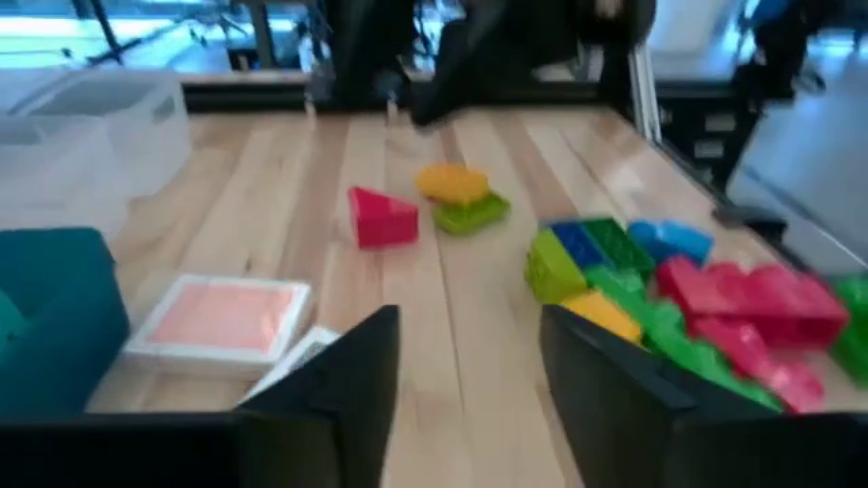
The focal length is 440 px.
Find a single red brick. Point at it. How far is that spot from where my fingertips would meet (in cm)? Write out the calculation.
Where the fingertips would meet: pixel (477, 325), depth ≈ 11.0 cm
Single red brick: pixel (383, 217), depth ≈ 33.9 cm
Ahead = object depth - fingertip depth = 33.9 - 11.0 = 22.9 cm
Right of the fingertips ≈ -5.1 cm
Down from the fingertips ≈ -4.3 cm
Total distance = √(ahead² + right² + down²) = √(22.9² + (-5.1)² + (-4.3)²) = 23.9 cm
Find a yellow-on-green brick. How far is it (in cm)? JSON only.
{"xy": [461, 197], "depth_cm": 37.5}
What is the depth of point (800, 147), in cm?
254.6
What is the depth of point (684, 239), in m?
0.320
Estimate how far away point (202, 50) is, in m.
3.622
